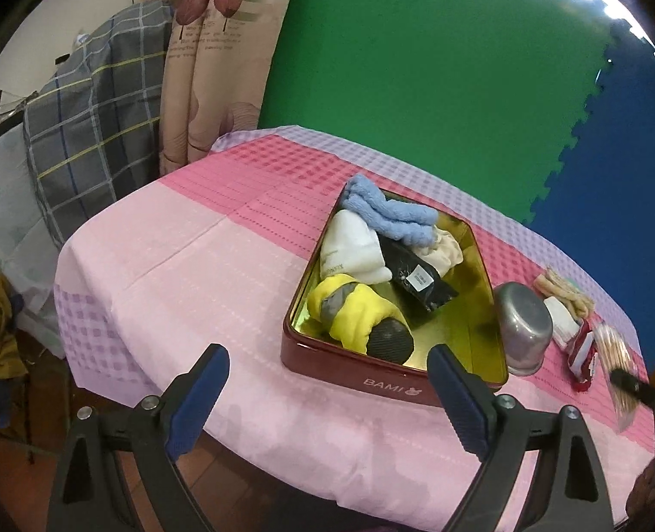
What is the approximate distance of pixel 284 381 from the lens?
0.588 feet

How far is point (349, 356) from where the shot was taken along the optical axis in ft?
0.51

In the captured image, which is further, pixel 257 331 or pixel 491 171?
pixel 491 171

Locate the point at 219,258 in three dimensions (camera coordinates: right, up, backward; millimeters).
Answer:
(-108, 8, -251)

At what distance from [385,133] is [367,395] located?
56.5cm

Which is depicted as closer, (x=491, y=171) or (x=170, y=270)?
(x=170, y=270)

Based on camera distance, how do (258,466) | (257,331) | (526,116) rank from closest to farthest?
(258,466), (257,331), (526,116)

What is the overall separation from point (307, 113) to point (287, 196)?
39.2 cm

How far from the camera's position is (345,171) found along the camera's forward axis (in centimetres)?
46.5

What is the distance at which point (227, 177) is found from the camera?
1.218 feet

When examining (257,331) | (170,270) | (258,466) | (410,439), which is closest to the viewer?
(258,466)

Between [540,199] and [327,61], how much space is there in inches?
23.78

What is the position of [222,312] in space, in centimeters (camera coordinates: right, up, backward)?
(-8.9, -3.9, -21.0)

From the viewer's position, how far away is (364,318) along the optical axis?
187 millimetres

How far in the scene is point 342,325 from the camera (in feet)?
0.62

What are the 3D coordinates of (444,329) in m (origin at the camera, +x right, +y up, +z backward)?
(0.118, -0.064, -0.243)

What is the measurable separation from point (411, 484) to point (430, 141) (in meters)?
0.61

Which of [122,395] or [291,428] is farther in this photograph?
[122,395]

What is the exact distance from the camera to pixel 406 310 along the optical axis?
0.25 meters

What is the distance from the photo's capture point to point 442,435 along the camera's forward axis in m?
0.17

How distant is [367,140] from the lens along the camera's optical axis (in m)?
0.58

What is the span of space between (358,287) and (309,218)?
15.8cm

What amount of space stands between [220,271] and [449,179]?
53.4 cm
